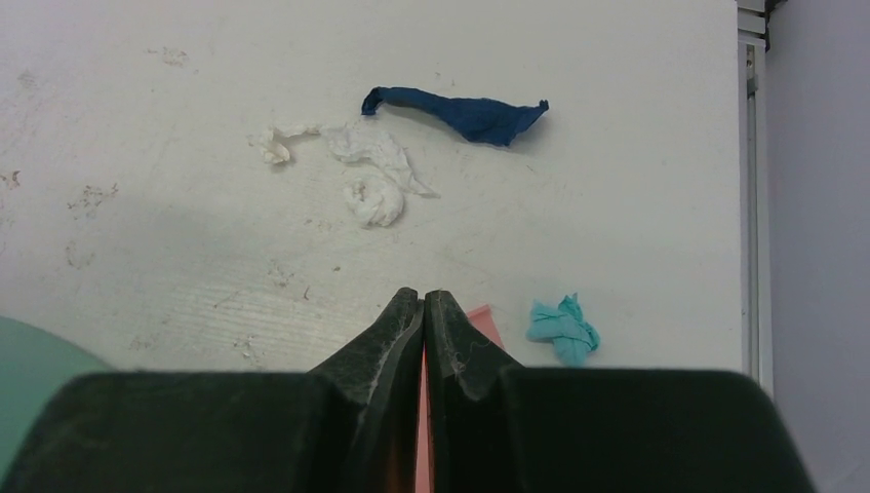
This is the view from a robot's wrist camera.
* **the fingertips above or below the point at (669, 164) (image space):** below
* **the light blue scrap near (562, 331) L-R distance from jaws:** right: 9.5 cm
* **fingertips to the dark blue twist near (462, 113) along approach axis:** 24.3 cm
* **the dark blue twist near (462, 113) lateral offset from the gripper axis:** right: 2.9 cm
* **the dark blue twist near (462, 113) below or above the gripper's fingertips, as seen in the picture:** above
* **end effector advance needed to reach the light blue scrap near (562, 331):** 7.3 cm
